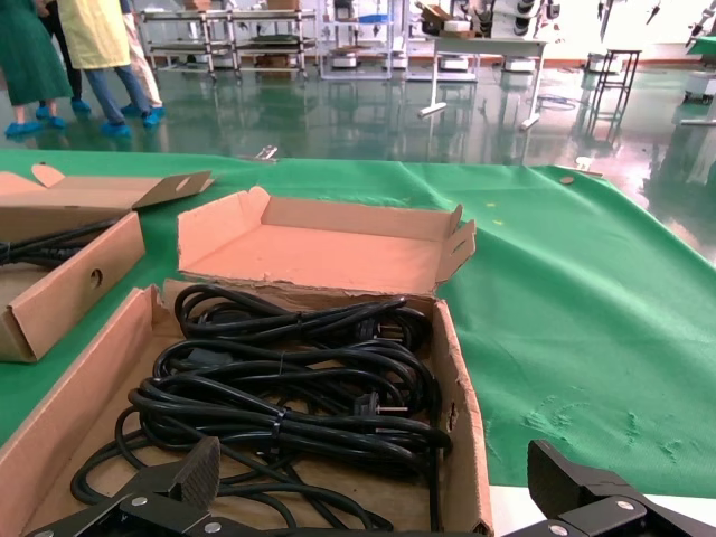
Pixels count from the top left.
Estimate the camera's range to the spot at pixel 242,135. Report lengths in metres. 3.162 metres.
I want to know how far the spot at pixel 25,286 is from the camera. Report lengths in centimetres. 42.4 centimetres.
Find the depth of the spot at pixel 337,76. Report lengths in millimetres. 4566 millimetres.
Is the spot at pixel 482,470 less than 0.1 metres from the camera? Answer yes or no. No.
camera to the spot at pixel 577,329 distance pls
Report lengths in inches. 14.6 inches.
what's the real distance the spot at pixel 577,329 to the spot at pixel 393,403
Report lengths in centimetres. 19.0 centimetres.
